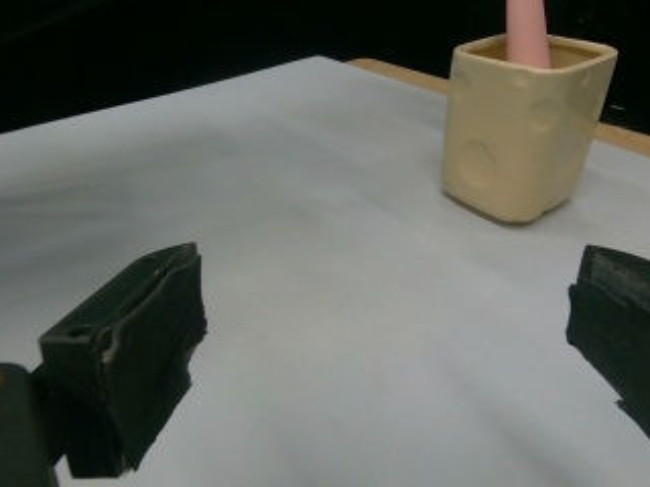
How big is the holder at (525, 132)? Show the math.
Actual size ~ 10.2 cm
Edge pixels: (501, 222), (532, 68)
Apparent size = sqrt((532 - 501)**2 + (222 - 68)**2) = 157 px
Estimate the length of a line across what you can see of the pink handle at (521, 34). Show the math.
Actual size ~ 2.4 cm
Edge pixels: (506, 34), (545, 34)
Apparent size = 545 - 506 = 39 px
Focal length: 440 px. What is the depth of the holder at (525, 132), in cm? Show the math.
Distance from the camera = focal length * actual size / apparent size = 440 * 10.2 / 157 = 28.6 cm
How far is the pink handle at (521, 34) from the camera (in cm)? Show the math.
Distance from the camera = focal length * actual size / apparent size = 440 * 2.4 / 39 = 27.1 cm
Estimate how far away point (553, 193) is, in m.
0.305
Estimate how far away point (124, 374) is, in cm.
6.8
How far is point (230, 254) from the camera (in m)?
0.302
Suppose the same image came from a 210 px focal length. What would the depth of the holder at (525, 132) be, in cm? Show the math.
Distance from the camera = focal length * actual size / apparent size = 210 * 10.2 / 157 = 13.6 cm
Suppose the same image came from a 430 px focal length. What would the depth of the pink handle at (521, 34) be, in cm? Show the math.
Distance from the camera = focal length * actual size / apparent size = 430 * 2.4 / 39 = 26.5 cm
